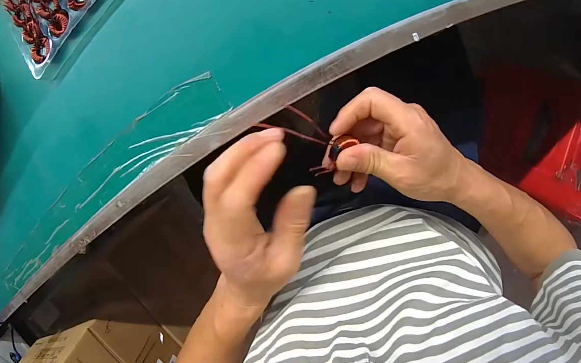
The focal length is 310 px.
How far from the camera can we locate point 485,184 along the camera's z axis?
0.244 m

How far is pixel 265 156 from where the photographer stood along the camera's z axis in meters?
0.182

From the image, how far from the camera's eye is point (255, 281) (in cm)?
22.1

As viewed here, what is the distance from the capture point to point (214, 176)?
0.198 meters

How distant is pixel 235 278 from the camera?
0.701 ft

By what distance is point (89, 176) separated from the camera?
268 mm

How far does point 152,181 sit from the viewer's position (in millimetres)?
264

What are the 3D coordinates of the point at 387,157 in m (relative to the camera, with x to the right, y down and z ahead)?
(0.077, -0.020, 0.239)

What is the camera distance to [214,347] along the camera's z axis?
27.2cm

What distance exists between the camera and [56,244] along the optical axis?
0.970 ft

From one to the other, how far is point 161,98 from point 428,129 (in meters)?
0.215

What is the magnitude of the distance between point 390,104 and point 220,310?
0.773 ft

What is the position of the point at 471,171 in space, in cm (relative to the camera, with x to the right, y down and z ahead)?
(16.4, -1.4, 24.6)

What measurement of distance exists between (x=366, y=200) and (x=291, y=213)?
0.191m

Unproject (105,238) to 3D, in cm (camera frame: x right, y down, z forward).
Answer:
(-65.9, 18.5, 94.4)
